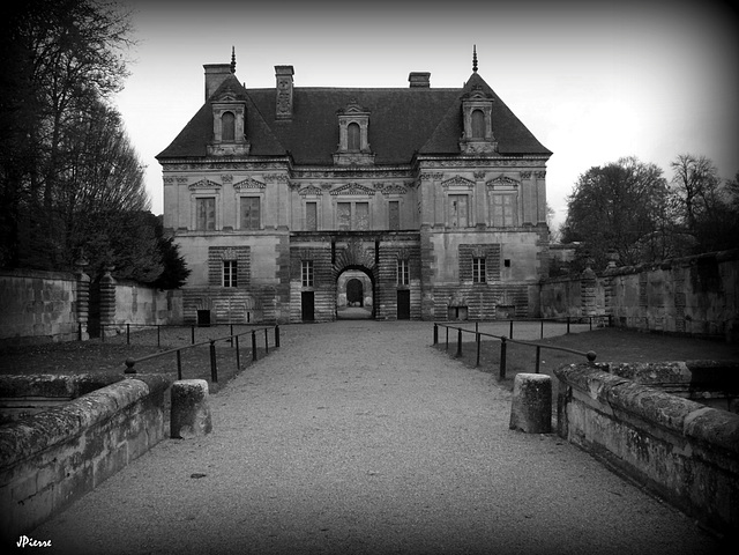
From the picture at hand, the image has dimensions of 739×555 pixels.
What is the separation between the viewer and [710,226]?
23672mm

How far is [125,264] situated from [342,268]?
12.2 metres

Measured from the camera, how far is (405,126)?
3856 cm

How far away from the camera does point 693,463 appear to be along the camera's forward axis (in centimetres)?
377

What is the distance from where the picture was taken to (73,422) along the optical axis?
13.6 feet

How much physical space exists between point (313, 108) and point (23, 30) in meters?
36.8

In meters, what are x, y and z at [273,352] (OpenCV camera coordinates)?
(-2.94, 2.27, 16.91)

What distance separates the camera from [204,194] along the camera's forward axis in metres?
33.2

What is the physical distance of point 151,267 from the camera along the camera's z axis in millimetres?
27812

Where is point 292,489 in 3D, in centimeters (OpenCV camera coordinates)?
(-66, 183, 478)

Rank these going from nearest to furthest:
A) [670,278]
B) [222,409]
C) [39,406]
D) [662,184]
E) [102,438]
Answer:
[102,438]
[39,406]
[222,409]
[670,278]
[662,184]

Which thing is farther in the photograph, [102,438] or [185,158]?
[185,158]

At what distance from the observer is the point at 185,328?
94.8ft

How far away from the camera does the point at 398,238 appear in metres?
33.8

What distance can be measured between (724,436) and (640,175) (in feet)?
157

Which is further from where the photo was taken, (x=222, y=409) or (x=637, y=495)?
(x=222, y=409)

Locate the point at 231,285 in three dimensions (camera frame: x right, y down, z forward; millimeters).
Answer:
(-8312, 452, 33438)

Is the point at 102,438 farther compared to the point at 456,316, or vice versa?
the point at 456,316

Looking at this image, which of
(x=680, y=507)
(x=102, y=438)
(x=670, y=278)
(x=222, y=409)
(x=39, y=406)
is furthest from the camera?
(x=670, y=278)

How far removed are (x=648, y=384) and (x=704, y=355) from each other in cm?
826

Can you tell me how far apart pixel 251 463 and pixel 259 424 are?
1.78 meters

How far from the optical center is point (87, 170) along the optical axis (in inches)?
958

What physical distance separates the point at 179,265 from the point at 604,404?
29.0 m
